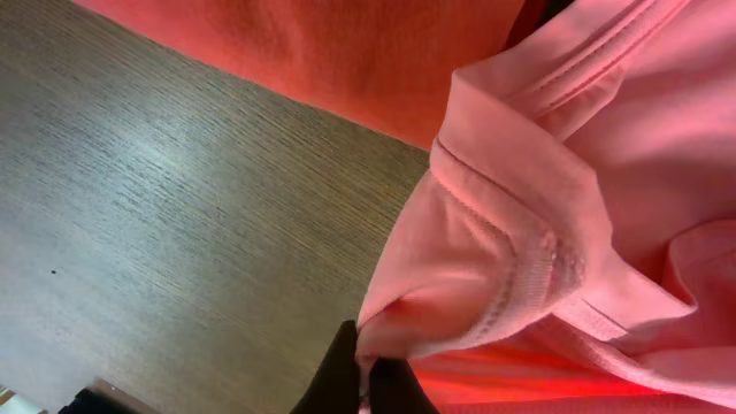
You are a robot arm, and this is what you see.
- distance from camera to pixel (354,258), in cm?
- ~17.7 centimeters.
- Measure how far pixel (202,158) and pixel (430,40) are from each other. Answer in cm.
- ~11.6 centimeters.
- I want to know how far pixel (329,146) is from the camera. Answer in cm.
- ~15.7 centimeters.
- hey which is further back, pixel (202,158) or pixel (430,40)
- Pixel (202,158).
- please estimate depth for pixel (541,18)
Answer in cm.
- ~11.1 centimeters.
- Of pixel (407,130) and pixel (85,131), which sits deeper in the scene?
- Pixel (85,131).
